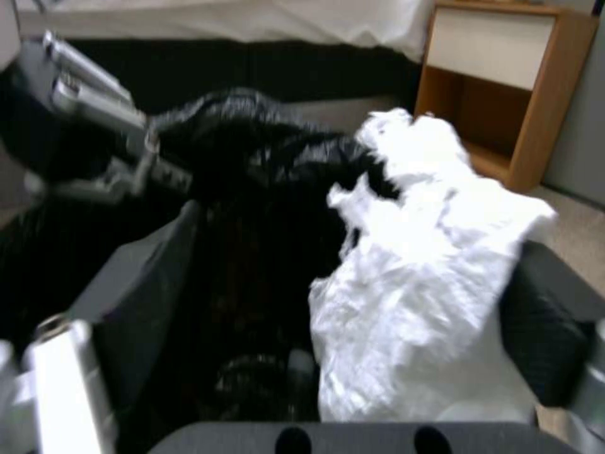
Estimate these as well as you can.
Question: How far does the spot at (x=293, y=188) lie from the point of view of this shot? In cm, please. Round it.
Answer: 19 cm

Question: Now find how far the spot at (x=155, y=95) is from the spot at (x=394, y=22). In cm, please. Round it.
Answer: 73 cm

Question: I want the one farther from the camera, the spot at (x=45, y=66) or the spot at (x=394, y=22).
Answer: The spot at (x=394, y=22)

